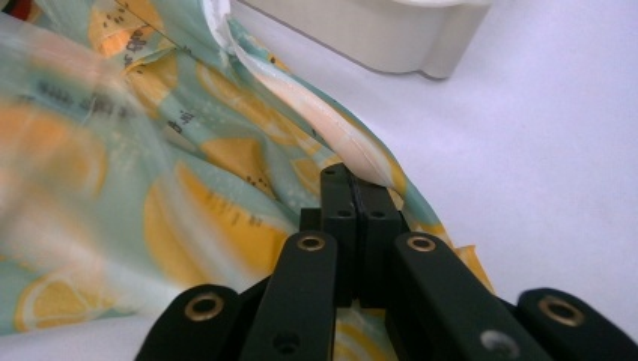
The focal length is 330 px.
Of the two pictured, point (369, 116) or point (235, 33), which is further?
point (369, 116)

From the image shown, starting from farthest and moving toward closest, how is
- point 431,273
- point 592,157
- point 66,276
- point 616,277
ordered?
point 592,157
point 616,277
point 66,276
point 431,273

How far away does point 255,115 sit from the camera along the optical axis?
0.341ft

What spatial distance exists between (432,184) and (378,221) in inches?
2.05

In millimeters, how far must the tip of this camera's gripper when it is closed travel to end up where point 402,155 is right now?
29

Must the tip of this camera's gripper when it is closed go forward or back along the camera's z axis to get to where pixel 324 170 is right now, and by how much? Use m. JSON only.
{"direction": "back", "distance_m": 0.018}

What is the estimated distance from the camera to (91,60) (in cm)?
11.7

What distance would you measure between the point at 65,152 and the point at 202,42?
5.5 cm

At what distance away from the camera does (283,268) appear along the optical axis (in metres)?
0.061

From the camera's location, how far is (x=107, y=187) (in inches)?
3.64

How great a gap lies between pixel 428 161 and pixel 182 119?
0.086 m

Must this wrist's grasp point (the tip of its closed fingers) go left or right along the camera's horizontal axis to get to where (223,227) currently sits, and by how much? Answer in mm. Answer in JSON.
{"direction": "left", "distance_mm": 35}

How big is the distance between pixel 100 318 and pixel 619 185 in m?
0.174

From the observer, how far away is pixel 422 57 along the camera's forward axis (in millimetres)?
129

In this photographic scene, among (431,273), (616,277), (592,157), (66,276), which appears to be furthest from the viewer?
(592,157)

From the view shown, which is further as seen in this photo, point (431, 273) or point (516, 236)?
point (516, 236)

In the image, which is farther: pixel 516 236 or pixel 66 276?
pixel 516 236

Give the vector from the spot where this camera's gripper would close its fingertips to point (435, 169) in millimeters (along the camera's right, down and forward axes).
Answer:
(34, -11, 8)

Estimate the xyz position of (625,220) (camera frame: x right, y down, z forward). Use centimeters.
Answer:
(10.8, 1.4, 11.4)

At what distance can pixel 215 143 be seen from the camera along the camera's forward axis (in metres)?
0.100

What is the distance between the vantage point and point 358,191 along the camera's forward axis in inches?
3.37

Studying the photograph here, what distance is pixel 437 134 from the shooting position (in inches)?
4.99

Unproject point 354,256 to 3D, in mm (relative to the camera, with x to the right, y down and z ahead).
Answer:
(8, 18, 76)

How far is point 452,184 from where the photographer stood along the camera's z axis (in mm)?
118

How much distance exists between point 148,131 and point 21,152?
35 millimetres

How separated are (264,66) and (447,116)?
7.5 cm

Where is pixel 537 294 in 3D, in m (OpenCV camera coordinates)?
(0.040, 0.021, 0.059)
